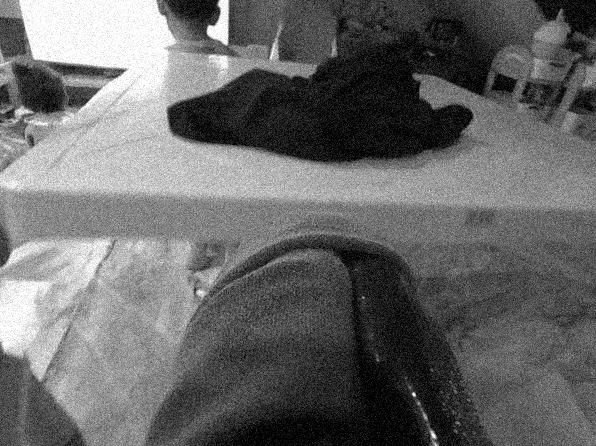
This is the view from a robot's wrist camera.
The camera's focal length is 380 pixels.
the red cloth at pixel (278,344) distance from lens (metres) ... 0.057
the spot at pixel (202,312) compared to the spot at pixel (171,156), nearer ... spot at pixel (202,312)
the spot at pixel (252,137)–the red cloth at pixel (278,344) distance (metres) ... 0.316
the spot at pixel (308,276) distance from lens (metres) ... 0.065
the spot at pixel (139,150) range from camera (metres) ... 0.321
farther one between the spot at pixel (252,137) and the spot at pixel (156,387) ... spot at pixel (156,387)
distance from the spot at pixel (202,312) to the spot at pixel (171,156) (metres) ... 0.275
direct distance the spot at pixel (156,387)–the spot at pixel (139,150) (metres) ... 0.774
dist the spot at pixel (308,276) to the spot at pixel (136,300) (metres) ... 1.208
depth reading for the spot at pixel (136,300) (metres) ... 1.142
